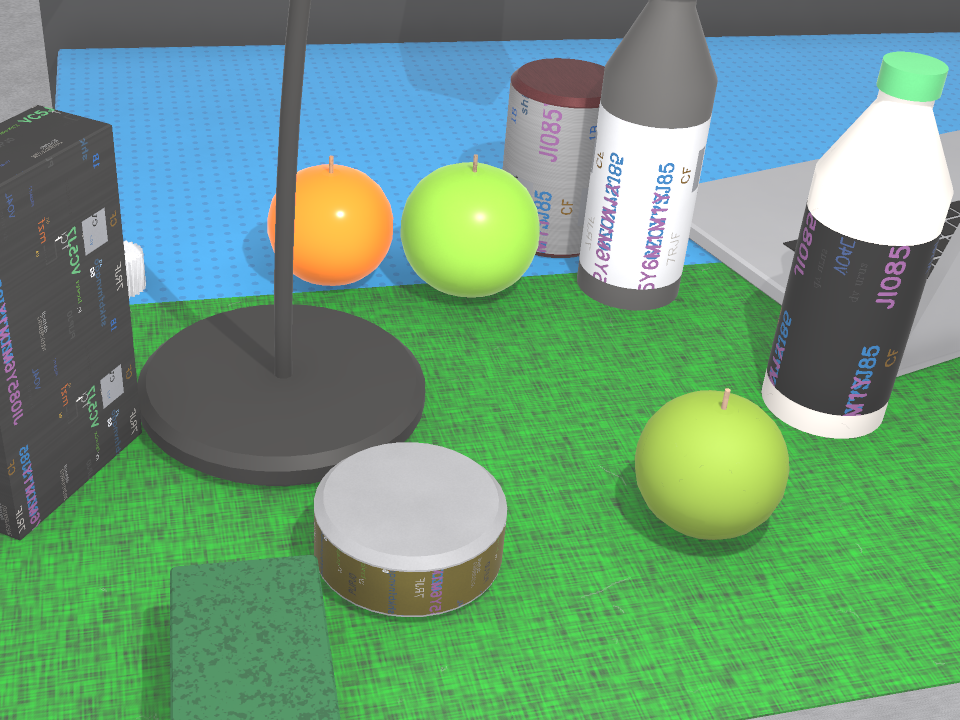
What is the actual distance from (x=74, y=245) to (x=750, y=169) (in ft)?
1.868

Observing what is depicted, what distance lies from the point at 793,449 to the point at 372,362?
0.741 feet

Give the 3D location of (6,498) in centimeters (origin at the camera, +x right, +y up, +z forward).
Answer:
(-20.6, -6.0, 54.5)

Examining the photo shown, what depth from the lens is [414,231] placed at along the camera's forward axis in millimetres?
725

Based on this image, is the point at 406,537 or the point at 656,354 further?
the point at 656,354

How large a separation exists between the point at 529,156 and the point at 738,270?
0.507ft

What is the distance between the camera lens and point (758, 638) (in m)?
0.541

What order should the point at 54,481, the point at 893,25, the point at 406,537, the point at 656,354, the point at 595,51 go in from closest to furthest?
the point at 406,537, the point at 54,481, the point at 656,354, the point at 595,51, the point at 893,25

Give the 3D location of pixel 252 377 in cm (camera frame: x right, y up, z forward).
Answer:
(-11.7, -0.9, 64.4)

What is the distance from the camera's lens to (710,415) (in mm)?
565

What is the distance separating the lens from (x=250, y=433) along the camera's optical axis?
60.5cm

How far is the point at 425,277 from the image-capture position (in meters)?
0.739

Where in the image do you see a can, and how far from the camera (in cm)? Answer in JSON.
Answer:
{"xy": [554, 145], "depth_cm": 76.5}

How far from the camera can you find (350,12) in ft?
3.592

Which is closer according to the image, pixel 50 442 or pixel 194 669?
pixel 194 669

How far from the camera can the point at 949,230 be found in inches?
33.66

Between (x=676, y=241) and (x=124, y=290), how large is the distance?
0.328m

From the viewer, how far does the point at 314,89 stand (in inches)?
40.06
